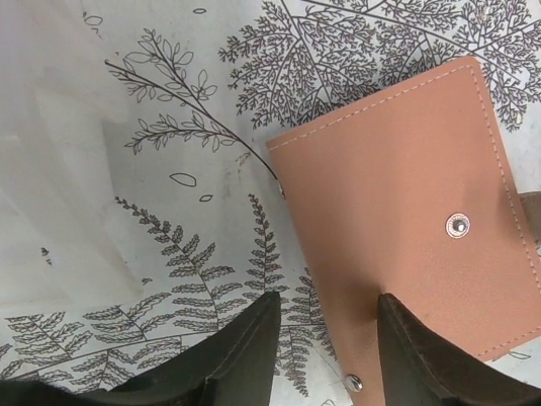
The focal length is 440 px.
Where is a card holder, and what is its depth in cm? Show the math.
Pixel: (410, 217)
Edge pixels: (314, 281), (518, 195)
Apparent size = sqrt((518 - 314)**2 + (281 - 195)**2) = 221 px
Actual size ~ 7.5 cm
Distance = focal length * actual size / apparent size = 440 * 7.5 / 221 = 14.9 cm
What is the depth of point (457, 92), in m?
0.14
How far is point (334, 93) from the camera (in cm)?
15.1
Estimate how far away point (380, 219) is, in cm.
14.2
